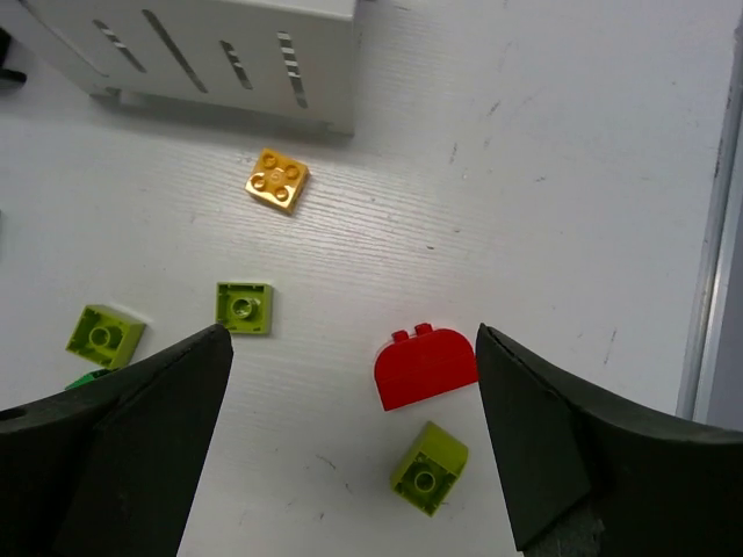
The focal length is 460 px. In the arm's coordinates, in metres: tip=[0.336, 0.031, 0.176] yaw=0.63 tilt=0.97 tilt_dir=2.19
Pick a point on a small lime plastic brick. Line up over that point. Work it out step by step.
Small lime plastic brick: at (244, 302)
Going straight down, the gripper lands at: (358, 329)
Offset right in the image: about -0.075 m
Offset up in the image: about 0.018 m
Image right, in the arm's axes = (cos(yaw), sin(yaw)) = (cos(0.63), sin(0.63)) = (0.808, 0.589)
Image up, in the arm's axes = (-sin(yaw), cos(yaw)) = (-0.589, 0.808)
Move = offset right * image right + offset up * image up = -0.075 * (0.808, 0.589) + 0.018 * (-0.589, 0.808) = (-0.071, -0.030) m
Target = tip + move = (0.336, 0.031) + (-0.071, -0.030) = (0.265, 0.001) m
Length of the move = sqrt((-0.071)^2 + (-0.030)^2) = 0.077 m
Already lined up (within 0.02 m)? 0.077 >= 0.02, so no
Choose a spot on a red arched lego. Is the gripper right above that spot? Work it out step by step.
Red arched lego: at (430, 364)
Going straight down, the gripper lands at: (358, 329)
Offset right in the image: about 0.044 m
Offset up in the image: about -0.021 m
Image right, in the arm's axes = (cos(yaw), sin(yaw)) = (cos(0.63), sin(0.63)) = (0.808, 0.589)
Image up, in the arm's axes = (-sin(yaw), cos(yaw)) = (-0.589, 0.808)
Move = offset right * image right + offset up * image up = 0.044 * (0.808, 0.589) + (-0.021) * (-0.589, 0.808) = (0.048, 0.009) m
Target = tip + move = (0.336, 0.031) + (0.048, 0.009) = (0.384, 0.040) m
Length of the move = sqrt(0.048^2 + 0.009^2) = 0.049 m
Lined up (within 0.02 m)? 0.049 >= 0.02, so no
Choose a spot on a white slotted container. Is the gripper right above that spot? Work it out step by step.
White slotted container: at (274, 57)
Going straight down, the gripper lands at: (358, 329)
Offset right in the image: about -0.044 m
Offset up in the image: about 0.137 m
Image right, in the arm's axes = (cos(yaw), sin(yaw)) = (cos(0.63), sin(0.63)) = (0.808, 0.589)
Image up, in the arm's axes = (-sin(yaw), cos(yaw)) = (-0.589, 0.808)
Move = offset right * image right + offset up * image up = -0.044 * (0.808, 0.589) + 0.137 * (-0.589, 0.808) = (-0.116, 0.085) m
Target = tip + move = (0.336, 0.031) + (-0.116, 0.085) = (0.220, 0.116) m
Length of the move = sqrt((-0.116)^2 + 0.085^2) = 0.144 m
Lined up (within 0.02 m)? 0.144 >= 0.02, so no
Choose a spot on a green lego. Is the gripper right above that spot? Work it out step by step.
Green lego: at (434, 461)
Going straight down, the gripper lands at: (358, 329)
Offset right in the image: about 0.050 m
Offset up in the image: about -0.083 m
Image right, in the arm's axes = (cos(yaw), sin(yaw)) = (cos(0.63), sin(0.63)) = (0.808, 0.589)
Image up, in the arm's axes = (-sin(yaw), cos(yaw)) = (-0.589, 0.808)
Move = offset right * image right + offset up * image up = 0.050 * (0.808, 0.589) + (-0.083) * (-0.589, 0.808) = (0.089, -0.038) m
Target = tip + move = (0.336, 0.031) + (0.089, -0.038) = (0.425, -0.007) m
Length of the move = sqrt(0.089^2 + (-0.038)^2) = 0.097 m
Lined up (within 0.02 m)? 0.097 >= 0.02, so no
